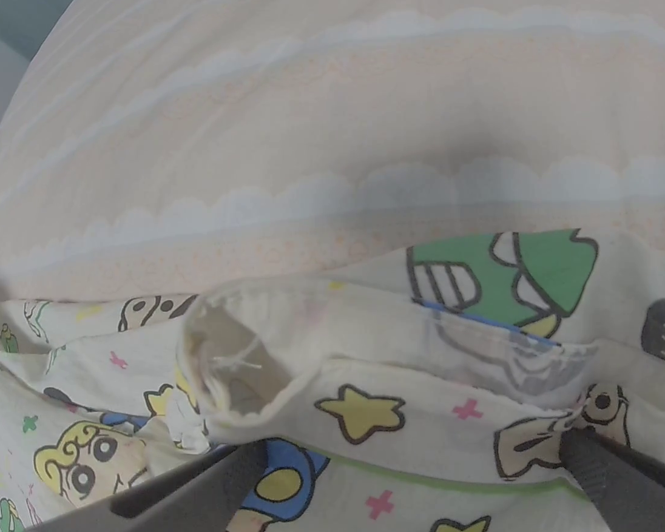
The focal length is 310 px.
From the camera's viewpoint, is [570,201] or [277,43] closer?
[570,201]

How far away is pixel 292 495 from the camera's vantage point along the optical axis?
0.264ft

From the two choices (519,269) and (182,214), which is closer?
(519,269)

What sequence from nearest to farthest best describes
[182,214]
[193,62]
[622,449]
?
[622,449]
[182,214]
[193,62]

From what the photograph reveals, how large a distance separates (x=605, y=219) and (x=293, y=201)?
95 mm

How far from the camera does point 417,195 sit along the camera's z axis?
3.47 inches

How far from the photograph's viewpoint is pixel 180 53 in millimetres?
155

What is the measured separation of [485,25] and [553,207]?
81 millimetres

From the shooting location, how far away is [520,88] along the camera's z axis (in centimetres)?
8.4

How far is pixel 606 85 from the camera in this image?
0.241 ft

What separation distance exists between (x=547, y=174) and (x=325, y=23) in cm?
11.3

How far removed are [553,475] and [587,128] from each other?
10.6 centimetres

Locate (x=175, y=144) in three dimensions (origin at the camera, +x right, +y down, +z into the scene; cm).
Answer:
(-7.0, -5.3, 13.2)

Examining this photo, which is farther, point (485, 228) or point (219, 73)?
point (219, 73)

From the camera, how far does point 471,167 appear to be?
0.276 ft

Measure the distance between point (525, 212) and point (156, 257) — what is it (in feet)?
0.43

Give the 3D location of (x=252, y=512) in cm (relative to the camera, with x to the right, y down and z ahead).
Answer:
(-2.9, 7.5, 8.3)

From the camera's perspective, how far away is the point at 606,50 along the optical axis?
0.08 meters

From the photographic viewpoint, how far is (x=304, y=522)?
3.03 inches

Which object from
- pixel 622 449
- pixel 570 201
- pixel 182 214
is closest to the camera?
pixel 622 449

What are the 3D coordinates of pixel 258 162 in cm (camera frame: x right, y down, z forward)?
(-2.7, -3.6, 11.2)

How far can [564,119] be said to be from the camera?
0.08 metres
